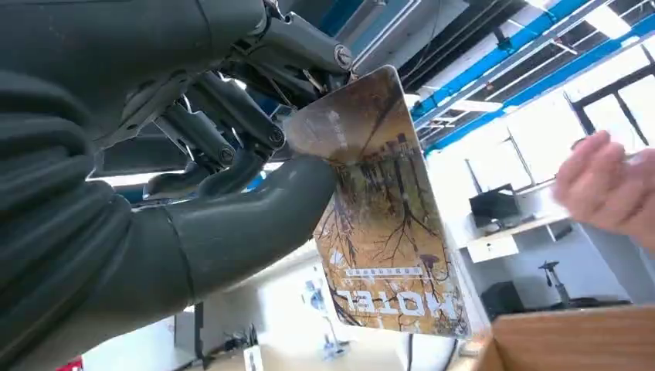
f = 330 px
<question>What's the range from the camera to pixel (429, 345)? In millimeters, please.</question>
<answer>Maybe 480 millimeters.</answer>
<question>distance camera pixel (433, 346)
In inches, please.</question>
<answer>The camera is 18.8 inches from pixel (433, 346).</answer>
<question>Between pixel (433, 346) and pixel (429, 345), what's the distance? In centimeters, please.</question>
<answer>0.6 centimeters or so.</answer>
